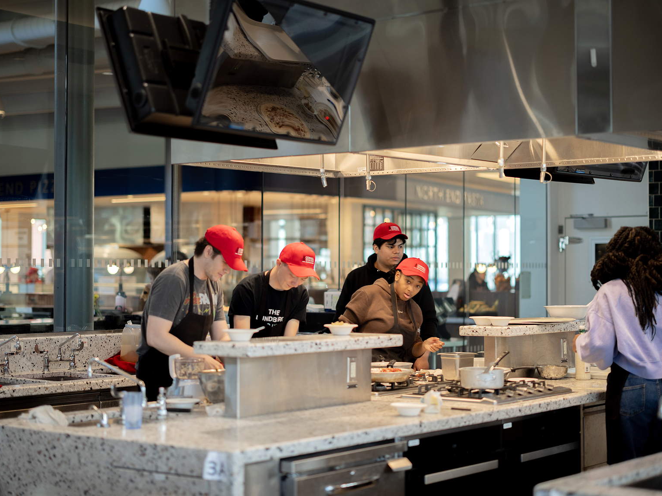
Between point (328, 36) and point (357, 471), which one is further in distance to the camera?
point (328, 36)

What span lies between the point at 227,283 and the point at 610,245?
18.5 ft

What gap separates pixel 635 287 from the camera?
3962 millimetres

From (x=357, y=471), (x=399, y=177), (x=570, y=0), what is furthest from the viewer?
(x=399, y=177)

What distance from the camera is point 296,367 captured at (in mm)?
3555

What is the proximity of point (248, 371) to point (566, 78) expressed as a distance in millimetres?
1815

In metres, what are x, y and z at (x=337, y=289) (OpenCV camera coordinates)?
(0.06, 0.42, 8.46)

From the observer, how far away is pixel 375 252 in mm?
6072

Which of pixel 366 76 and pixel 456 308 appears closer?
pixel 366 76

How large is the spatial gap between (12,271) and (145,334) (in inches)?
89.5

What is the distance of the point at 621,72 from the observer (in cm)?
345

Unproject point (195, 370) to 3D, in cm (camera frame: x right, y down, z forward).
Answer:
(-59, 53, 372)

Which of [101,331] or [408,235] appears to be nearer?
[101,331]

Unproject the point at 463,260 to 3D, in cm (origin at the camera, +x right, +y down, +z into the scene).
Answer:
(153, 15, 975)

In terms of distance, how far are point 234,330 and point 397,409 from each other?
0.76 m

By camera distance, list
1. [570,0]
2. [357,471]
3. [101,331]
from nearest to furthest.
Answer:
[357,471] < [570,0] < [101,331]

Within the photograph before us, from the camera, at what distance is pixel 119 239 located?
687cm

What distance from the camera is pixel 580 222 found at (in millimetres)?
10446

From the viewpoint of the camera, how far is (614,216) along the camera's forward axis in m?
10.2

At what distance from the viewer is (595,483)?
2409 mm

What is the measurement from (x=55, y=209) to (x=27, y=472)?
3.28 m

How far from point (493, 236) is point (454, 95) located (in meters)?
6.31

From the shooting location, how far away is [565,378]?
15.9 ft
